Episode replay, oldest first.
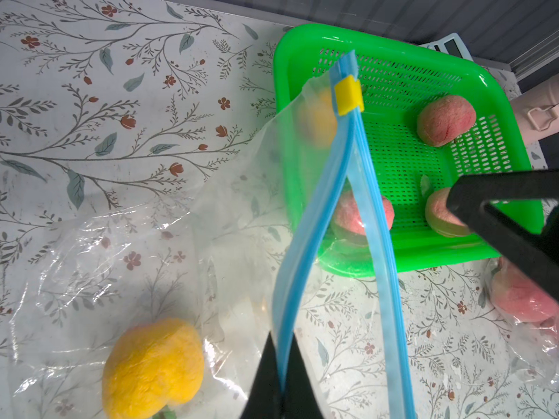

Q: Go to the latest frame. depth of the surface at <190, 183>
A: Roughly 11.2 inches from the viewpoint.
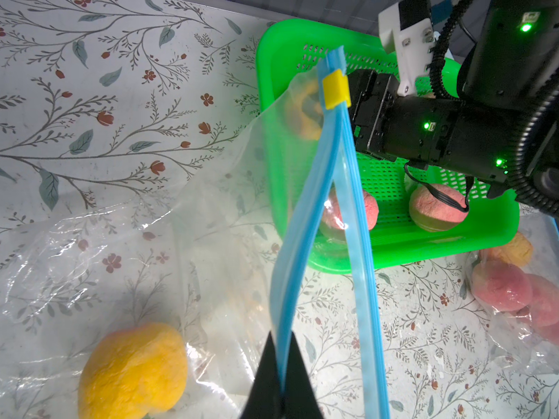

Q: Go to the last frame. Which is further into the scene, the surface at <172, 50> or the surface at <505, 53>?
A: The surface at <172, 50> lies farther out.
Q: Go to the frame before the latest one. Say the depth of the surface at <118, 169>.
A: That's 10.4 inches.
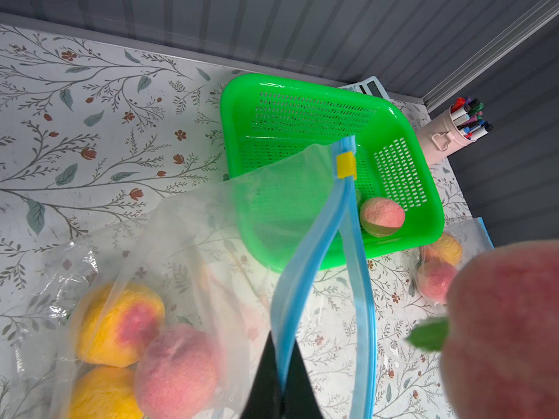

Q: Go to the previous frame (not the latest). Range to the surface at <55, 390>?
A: 8.2 inches from the camera.
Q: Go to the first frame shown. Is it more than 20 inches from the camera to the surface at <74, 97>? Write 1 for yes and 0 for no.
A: 0
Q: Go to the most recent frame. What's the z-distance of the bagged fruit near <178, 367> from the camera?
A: About 8.0 inches.
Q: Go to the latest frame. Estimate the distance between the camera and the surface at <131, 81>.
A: Maybe 14.1 inches.
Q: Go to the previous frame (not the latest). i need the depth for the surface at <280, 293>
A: Estimated at 3.2 inches.
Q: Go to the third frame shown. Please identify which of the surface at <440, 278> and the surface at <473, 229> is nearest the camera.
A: Going with the surface at <440, 278>.
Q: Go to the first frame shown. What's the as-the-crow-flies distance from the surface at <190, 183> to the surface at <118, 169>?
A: That's roughly 3.0 inches.
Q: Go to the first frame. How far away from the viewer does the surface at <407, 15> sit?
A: 17.0 inches.
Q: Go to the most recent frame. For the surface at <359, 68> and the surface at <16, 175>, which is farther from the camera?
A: The surface at <359, 68> is deeper.
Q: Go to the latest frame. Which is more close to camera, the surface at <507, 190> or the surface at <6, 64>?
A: The surface at <6, 64>, by the look of it.
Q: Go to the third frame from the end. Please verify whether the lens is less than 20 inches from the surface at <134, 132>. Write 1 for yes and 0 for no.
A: 1
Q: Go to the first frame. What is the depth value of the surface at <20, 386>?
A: The camera is 8.1 inches from the surface at <20, 386>.
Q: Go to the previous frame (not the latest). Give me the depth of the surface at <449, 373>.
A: Roughly 13.9 inches from the viewpoint.
